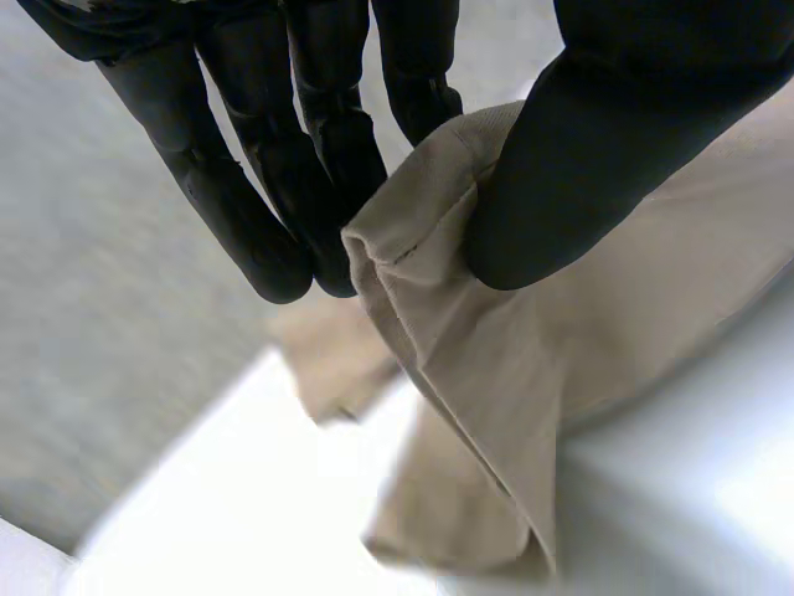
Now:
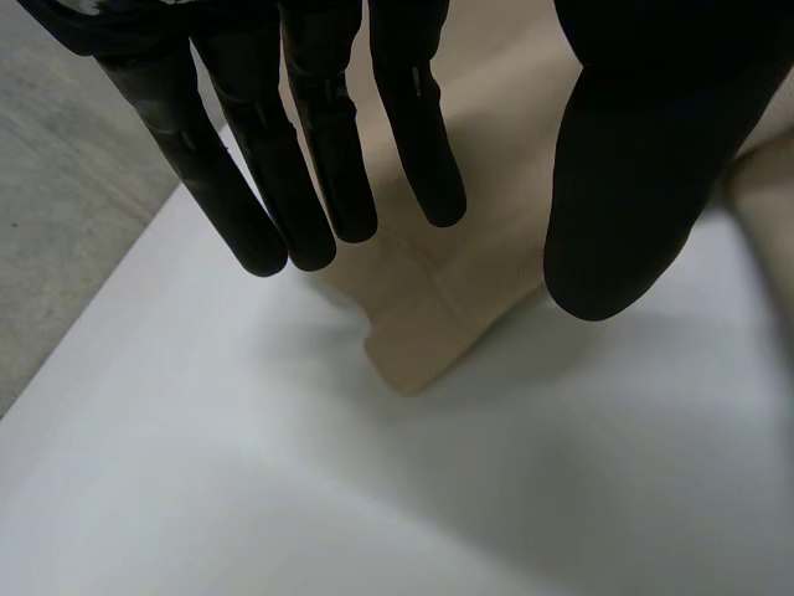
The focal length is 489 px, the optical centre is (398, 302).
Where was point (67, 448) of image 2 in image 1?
[302, 383]
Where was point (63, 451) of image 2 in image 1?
[300, 384]
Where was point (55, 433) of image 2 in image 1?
[295, 373]
